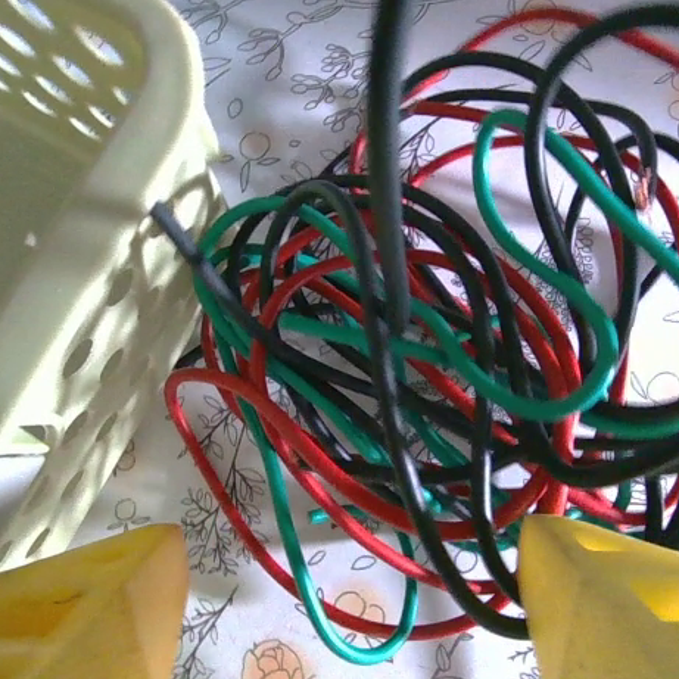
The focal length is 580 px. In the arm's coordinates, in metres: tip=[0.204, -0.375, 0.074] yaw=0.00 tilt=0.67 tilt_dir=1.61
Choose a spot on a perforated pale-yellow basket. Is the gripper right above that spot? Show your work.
Perforated pale-yellow basket: pixel (36, 111)
Where the gripper would land: (356, 530)
Gap right in the image ~ -0.085 m
Gap up in the image ~ 0.109 m
Image right, in the arm's axes = (cos(yaw), sin(yaw)) = (cos(0.00), sin(0.00)) = (1.000, 0.000)
Image up, in the arm's axes = (-sin(yaw), cos(yaw)) = (0.000, 1.000)
Move = gap right * image right + gap up * image up = -0.085 * (1.000, 0.000) + 0.109 * (0.000, 1.000) = (-0.085, 0.109) m
Goal = tip + move = (0.204, -0.375) + (-0.085, 0.109) = (0.119, -0.266) m
Length of the move = sqrt((-0.085)**2 + 0.109**2) = 0.138 m
Lined up (within 0.02 m)? 0.138 >= 0.02, so no
